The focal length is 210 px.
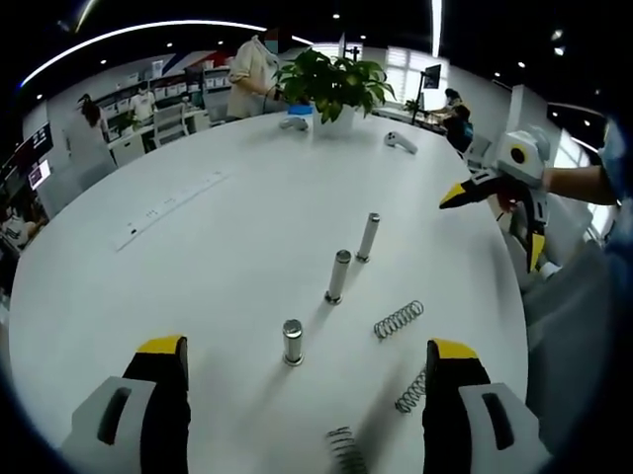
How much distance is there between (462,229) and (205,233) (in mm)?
403

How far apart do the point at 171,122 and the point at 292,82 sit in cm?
248.7

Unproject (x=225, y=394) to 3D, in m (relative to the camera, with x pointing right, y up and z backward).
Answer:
(-0.065, -0.112, -0.118)

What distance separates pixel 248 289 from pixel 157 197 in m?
0.309

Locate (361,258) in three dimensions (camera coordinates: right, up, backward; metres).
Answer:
(0.056, -0.014, -0.228)

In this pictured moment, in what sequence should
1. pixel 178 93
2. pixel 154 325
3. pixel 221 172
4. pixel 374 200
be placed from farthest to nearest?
pixel 178 93, pixel 221 172, pixel 374 200, pixel 154 325

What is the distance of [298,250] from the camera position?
23.8 centimetres

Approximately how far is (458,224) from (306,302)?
303 millimetres

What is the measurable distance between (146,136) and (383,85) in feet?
9.243

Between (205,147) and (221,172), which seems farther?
(205,147)

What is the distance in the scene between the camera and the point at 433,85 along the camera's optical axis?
1.641m

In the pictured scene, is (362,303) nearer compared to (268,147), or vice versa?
(362,303)

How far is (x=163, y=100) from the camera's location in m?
3.018

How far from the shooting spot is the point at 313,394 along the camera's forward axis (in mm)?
125

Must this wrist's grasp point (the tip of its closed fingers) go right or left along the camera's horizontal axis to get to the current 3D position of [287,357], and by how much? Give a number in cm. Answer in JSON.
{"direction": "left", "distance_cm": 2.1}

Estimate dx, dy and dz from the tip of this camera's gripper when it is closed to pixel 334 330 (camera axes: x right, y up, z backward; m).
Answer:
(0.017, -0.014, -0.052)

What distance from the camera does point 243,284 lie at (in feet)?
0.648

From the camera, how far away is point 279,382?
5.16 inches

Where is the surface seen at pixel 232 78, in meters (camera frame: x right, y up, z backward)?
(-0.498, 1.064, -0.946)

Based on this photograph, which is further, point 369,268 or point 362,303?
point 369,268

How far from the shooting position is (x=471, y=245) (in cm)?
26.2

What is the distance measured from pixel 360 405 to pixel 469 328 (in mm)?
141

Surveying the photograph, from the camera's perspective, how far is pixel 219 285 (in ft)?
0.636

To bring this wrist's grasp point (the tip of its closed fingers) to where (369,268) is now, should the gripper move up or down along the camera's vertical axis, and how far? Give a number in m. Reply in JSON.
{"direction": "up", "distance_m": 0.034}

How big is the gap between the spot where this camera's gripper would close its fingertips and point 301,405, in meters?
0.058

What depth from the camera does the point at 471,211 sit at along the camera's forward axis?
0.346 m

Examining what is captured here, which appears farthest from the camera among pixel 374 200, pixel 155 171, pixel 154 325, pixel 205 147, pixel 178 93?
pixel 178 93
